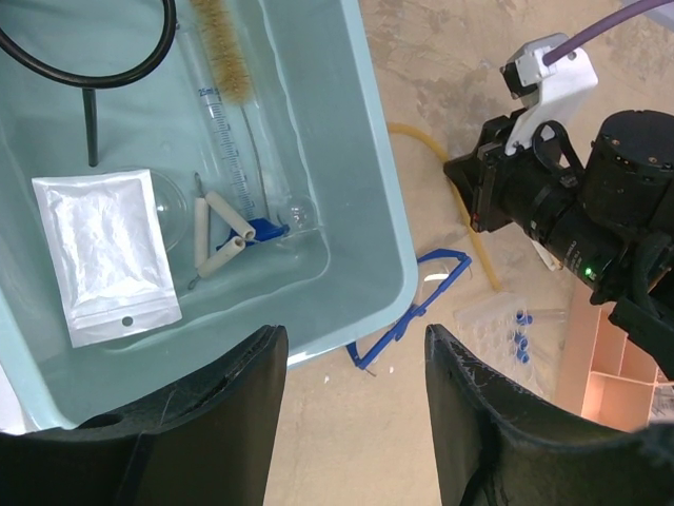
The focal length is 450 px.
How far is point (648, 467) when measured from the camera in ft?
0.104

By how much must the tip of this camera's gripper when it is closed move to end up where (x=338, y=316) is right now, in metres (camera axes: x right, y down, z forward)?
(-0.004, 0.014, 0.139)

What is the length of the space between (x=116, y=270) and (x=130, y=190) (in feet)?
0.159

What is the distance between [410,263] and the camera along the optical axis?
0.284 m

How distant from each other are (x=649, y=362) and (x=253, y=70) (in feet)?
1.806

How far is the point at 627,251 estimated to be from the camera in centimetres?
27.6

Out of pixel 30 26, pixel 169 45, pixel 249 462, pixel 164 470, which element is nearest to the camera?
pixel 164 470

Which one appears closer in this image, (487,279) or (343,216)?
(343,216)

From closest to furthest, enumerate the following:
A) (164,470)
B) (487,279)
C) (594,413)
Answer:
(164,470) → (487,279) → (594,413)

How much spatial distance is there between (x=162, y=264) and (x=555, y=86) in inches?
10.95

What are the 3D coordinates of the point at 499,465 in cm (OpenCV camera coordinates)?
(2.2, 2.9, 5.9)

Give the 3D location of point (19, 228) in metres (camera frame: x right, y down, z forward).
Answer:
(-0.167, -0.013, 0.254)

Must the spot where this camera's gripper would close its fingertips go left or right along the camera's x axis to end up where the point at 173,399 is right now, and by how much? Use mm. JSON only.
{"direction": "left", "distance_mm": 36}

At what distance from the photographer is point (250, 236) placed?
33.3cm

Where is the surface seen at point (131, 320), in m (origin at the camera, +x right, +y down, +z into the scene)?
(-0.122, 0.040, 0.280)

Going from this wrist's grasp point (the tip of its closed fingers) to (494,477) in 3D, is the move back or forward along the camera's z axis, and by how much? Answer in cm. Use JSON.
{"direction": "back", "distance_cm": 8.7}

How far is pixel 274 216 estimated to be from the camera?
1.255ft

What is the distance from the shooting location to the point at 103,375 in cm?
26.7

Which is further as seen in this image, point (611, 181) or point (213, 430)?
point (611, 181)

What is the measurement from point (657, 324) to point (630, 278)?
1.25 inches

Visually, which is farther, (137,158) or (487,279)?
(487,279)

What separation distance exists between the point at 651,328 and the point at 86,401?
31.7 cm

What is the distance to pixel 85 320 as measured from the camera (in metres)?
0.271

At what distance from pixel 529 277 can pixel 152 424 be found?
0.526 m

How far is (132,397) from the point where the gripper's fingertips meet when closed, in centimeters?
16.0

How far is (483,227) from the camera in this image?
1.266 ft

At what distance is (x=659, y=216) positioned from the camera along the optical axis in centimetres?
24.8
